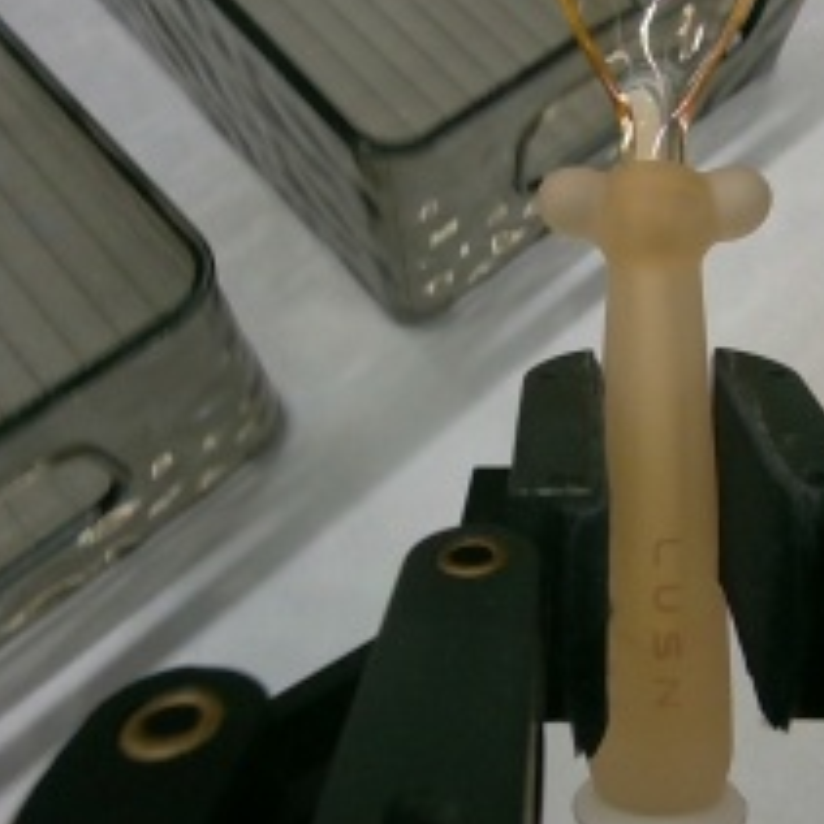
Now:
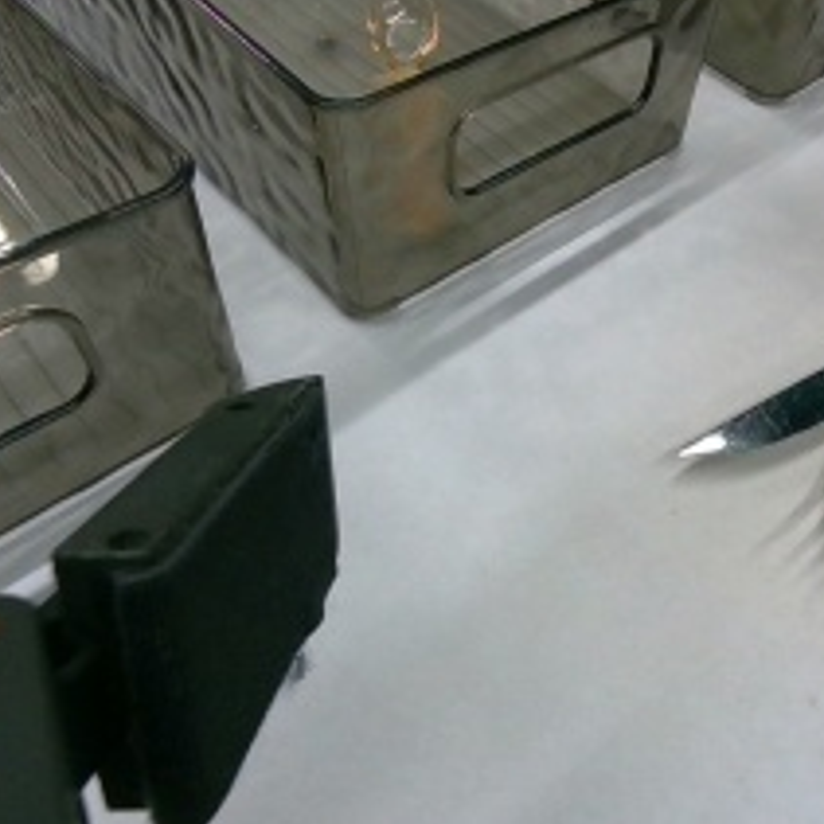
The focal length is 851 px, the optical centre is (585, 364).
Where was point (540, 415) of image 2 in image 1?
hidden
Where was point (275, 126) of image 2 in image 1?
[302, 133]
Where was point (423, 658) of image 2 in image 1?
hidden
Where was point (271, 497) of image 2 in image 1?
on the gripper
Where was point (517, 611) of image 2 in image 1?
hidden
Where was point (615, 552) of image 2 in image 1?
hidden
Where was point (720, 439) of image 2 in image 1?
hidden
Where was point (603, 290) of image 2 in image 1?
hidden
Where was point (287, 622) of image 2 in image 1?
on the gripper
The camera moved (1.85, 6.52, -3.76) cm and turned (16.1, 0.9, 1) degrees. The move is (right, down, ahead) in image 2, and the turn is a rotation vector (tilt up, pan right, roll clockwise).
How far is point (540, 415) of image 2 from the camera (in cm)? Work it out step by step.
Same point in image 1: hidden, so can't triangulate
Estimated depth ≈ 23.9 cm
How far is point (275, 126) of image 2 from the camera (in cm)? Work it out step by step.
Same point in image 1: (302, 133)
Lens distortion: small
Without the rotation = (302, 133) rotated by (-16.1, -0.9, -1) degrees = (295, 382)
Disparity in y = 382 − 126 = 256 px
Pixels from centre = 382 − 364 = 18 px
Depth = (focal length × move down − pixels from centre × move ahead) / disparity = (851 × 6.52 − 18 × (-3.76)) / 256 = (5548.52 − (-67.68)) / 256 = 5616.2 / 256 = 21.9 cm
